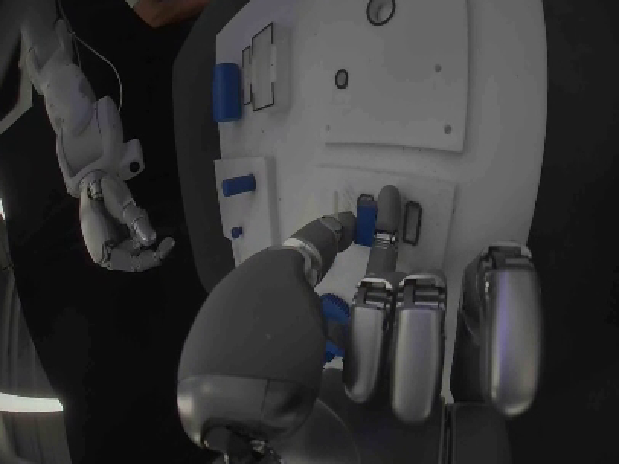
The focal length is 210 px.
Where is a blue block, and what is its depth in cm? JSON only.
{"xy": [226, 75], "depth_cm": 20.1}
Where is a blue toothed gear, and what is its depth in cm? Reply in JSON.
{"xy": [333, 307], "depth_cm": 20.9}
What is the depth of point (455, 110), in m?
0.100
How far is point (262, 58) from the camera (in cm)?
17.2
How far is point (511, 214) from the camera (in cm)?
10.0
